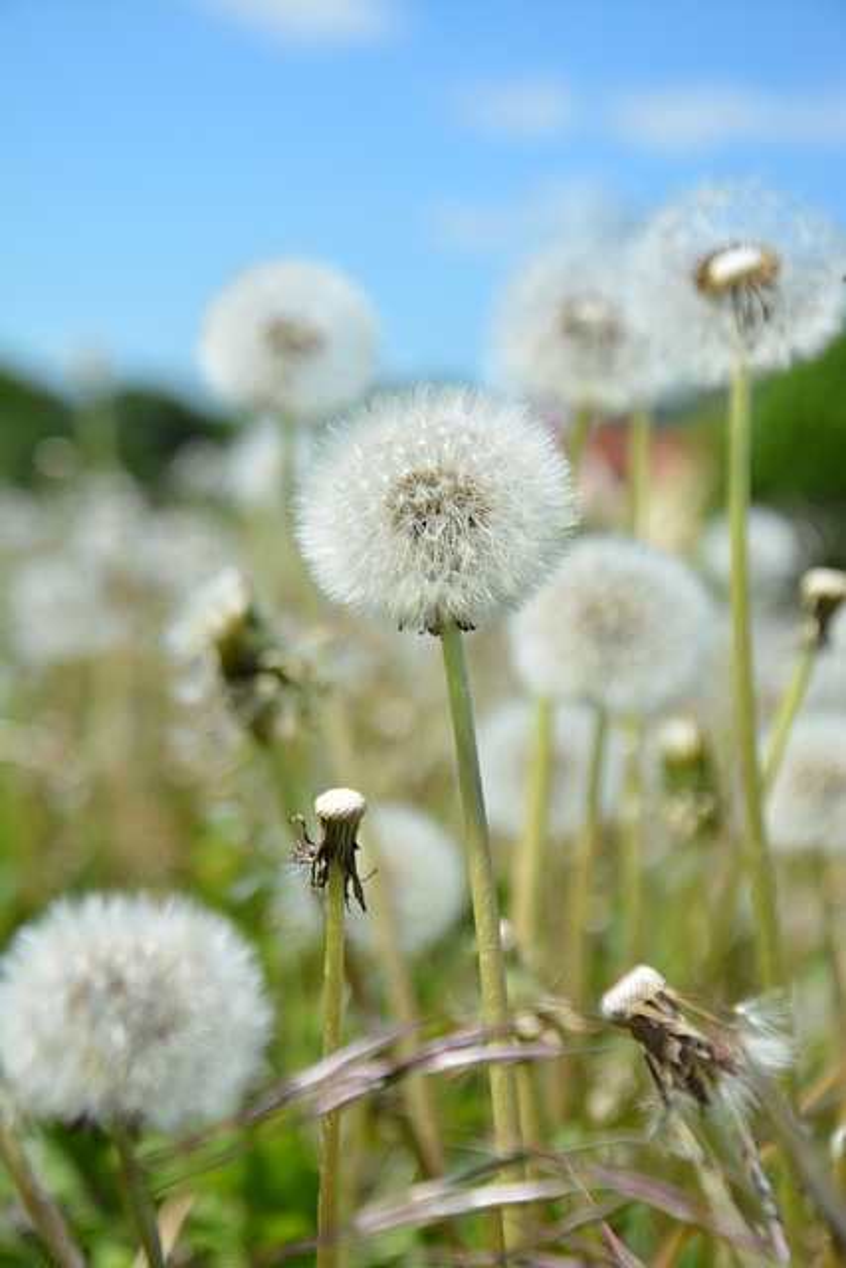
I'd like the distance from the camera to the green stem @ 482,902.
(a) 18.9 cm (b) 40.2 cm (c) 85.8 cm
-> b
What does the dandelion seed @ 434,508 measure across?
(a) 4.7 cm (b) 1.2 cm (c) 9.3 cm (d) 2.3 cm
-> a
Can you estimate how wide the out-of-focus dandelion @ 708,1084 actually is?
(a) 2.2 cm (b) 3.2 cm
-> a
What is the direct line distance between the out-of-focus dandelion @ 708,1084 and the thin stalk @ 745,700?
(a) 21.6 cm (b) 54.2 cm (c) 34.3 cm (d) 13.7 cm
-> d
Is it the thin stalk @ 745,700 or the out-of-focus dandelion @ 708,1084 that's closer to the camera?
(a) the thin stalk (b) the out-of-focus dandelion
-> b
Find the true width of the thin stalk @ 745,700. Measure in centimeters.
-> 0.4 cm.
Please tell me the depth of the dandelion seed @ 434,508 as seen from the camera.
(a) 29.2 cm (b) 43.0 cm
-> b
